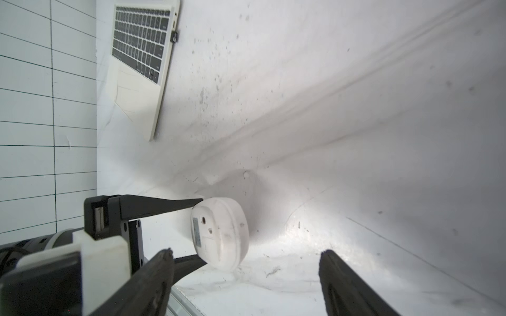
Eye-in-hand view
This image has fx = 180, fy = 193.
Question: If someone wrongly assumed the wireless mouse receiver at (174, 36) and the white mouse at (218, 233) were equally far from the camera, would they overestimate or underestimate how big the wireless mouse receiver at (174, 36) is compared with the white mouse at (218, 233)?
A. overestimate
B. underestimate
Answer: B. underestimate

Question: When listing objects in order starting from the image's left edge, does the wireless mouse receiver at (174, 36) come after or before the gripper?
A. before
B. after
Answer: A. before

